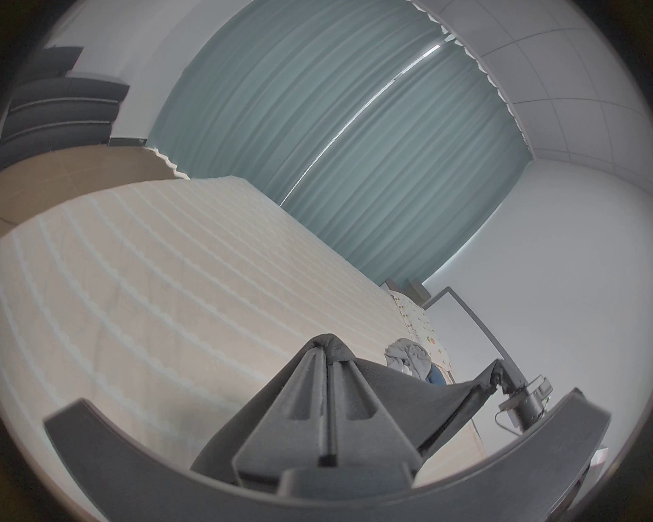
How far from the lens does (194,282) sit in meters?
0.334

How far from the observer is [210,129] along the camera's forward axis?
1141 mm

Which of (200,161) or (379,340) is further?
(200,161)

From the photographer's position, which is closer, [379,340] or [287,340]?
[287,340]

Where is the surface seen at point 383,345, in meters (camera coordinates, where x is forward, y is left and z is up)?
(0.727, -0.262, -0.386)

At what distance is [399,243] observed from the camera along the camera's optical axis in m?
1.643

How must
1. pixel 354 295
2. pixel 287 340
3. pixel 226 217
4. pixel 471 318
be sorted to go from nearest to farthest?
pixel 287 340, pixel 226 217, pixel 354 295, pixel 471 318

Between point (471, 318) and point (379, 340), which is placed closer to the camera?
point (379, 340)

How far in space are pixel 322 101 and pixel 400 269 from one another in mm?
1715

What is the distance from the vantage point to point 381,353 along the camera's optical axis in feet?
2.168

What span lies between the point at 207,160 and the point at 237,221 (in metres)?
1.191

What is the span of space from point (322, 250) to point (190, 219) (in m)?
0.785

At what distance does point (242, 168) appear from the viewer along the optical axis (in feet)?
4.318

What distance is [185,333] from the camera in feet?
0.810

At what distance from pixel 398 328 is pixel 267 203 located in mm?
1149

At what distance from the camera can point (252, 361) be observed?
0.305 meters

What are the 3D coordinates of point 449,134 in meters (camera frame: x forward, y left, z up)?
(1.158, -1.121, 1.137)

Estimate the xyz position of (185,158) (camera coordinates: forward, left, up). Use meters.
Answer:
(1.234, 1.310, 0.961)

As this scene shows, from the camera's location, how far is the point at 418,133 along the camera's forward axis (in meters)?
1.182

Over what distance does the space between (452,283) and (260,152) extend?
214.0cm

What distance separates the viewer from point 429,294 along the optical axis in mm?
1674

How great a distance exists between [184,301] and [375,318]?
846 mm

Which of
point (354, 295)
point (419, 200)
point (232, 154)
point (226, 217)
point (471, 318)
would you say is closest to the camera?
point (226, 217)
